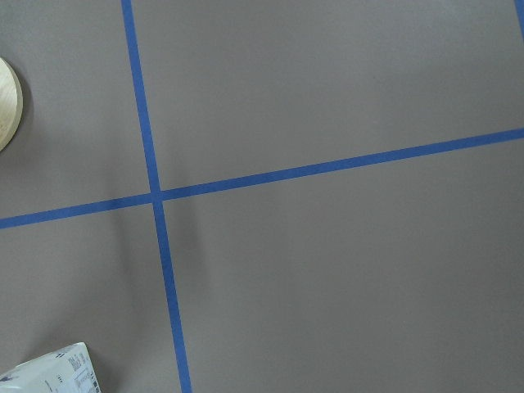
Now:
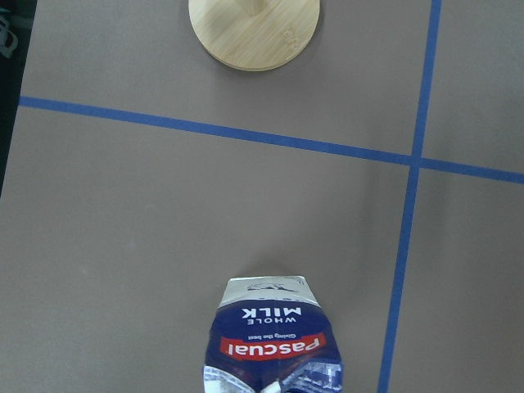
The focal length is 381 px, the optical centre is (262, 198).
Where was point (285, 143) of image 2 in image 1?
[28, 221]
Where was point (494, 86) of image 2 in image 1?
[209, 100]
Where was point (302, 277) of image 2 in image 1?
[81, 343]
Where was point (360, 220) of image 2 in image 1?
[121, 270]
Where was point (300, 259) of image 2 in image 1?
[76, 326]
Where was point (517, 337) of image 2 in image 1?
[307, 331]
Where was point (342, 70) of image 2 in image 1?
[61, 135]
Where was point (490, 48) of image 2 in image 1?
[194, 66]
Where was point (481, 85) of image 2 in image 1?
[196, 103]
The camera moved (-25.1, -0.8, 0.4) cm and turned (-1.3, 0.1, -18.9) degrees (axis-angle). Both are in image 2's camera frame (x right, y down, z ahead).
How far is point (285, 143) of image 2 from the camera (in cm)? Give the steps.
In image 1: (28, 221)
Lens distortion: small
Without the rotation = (28, 221) rotated by (1.3, -0.1, 18.9) degrees = (33, 135)
Parallax in x = 33 − 285 = -252 px
Pixels from centre = 33 − 262 = -229 px
Depth = (focal length × move right − pixels from centre × move ahead) / parallax = (381 × (-25.1) − (-229) × 0.4) / (-252) = (-9563.1 − (-91.6)) / (-252) = -9471.5 / (-252) = 37.6 cm
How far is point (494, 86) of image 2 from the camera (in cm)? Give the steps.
In image 1: (209, 100)
Lens distortion: small
Without the rotation = (209, 100) rotated by (1.3, -0.1, 18.9) degrees = (244, 79)
Parallax in x = 244 − 494 = -250 px
Pixels from centre = 244 − 262 = -18 px
Depth = (focal length × move right − pixels from centre × move ahead) / parallax = (381 × (-25.1) − (-18) × 0.4) / (-250) = (-9563.1 − (-7.2)) / (-250) = -9555.9 / (-250) = 38.2 cm
